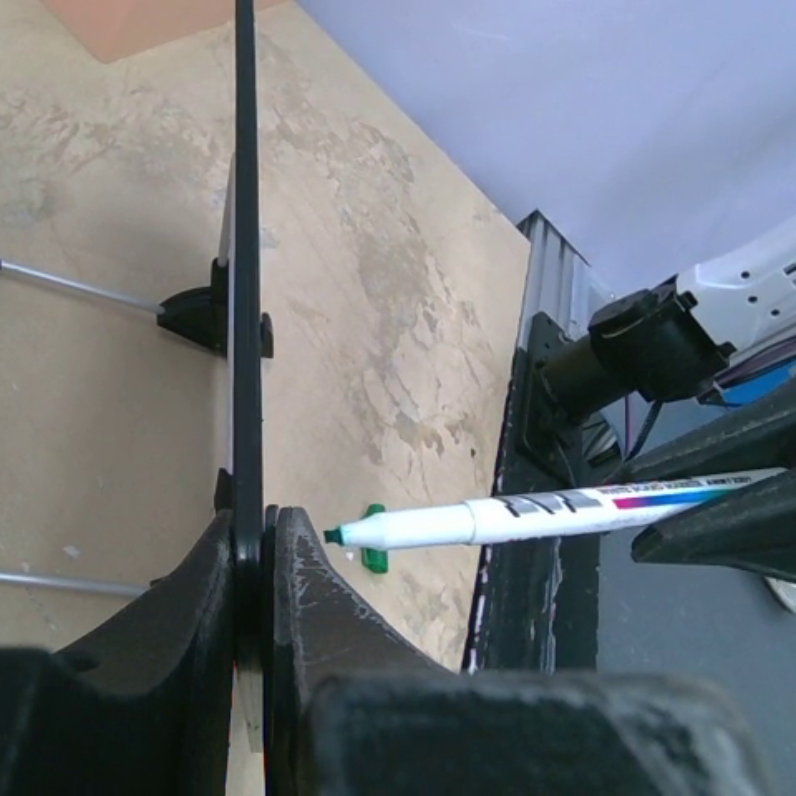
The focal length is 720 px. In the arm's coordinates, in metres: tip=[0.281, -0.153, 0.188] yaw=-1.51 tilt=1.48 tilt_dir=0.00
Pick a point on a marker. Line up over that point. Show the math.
Marker: pixel (569, 513)
Spot straight below the gripper: (9, 702)
Offset right in the image ≈ 0.060 m
Offset up in the image ≈ 0.007 m
Image right, in the arm's axes = (cos(yaw), sin(yaw)) = (cos(-1.51), sin(-1.51)) = (0.061, -0.998)
Image up, in the arm's axes = (-sin(yaw), cos(yaw)) = (0.998, 0.061)
Move = offset right * image right + offset up * image up = 0.060 * (0.061, -0.998) + 0.007 * (0.998, 0.061) = (0.011, -0.059) m
New position = tip + move = (0.281, -0.153) + (0.011, -0.059) = (0.292, -0.212) m
Distance to move = sqrt(0.011^2 + (-0.059)^2) = 0.060 m
Already lined up (within 0.02 m)? 0.060 >= 0.02, so no
